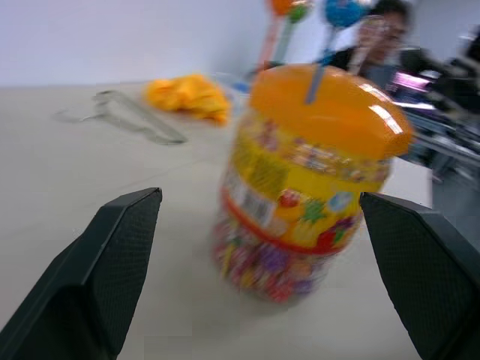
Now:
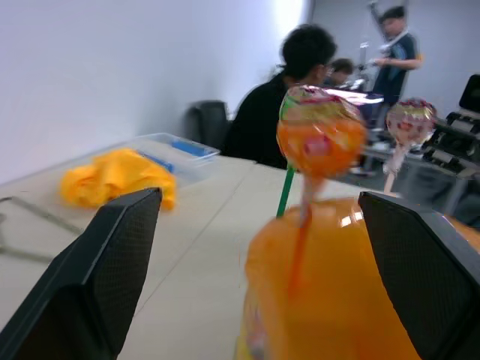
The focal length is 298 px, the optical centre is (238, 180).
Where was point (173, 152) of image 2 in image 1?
[234, 89]
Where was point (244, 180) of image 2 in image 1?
hidden
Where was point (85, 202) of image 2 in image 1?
[163, 103]
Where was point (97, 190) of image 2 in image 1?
[172, 96]
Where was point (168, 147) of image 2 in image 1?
[230, 86]
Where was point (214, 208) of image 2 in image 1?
hidden
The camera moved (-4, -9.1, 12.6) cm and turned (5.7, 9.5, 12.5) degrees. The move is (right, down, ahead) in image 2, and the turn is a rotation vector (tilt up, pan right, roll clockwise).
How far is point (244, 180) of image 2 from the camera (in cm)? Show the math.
In image 1: hidden, so can't triangulate
Depth by eye ≈ 74.9 cm
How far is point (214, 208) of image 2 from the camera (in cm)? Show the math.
In image 1: hidden, so can't triangulate
Depth by eye ≈ 59.3 cm
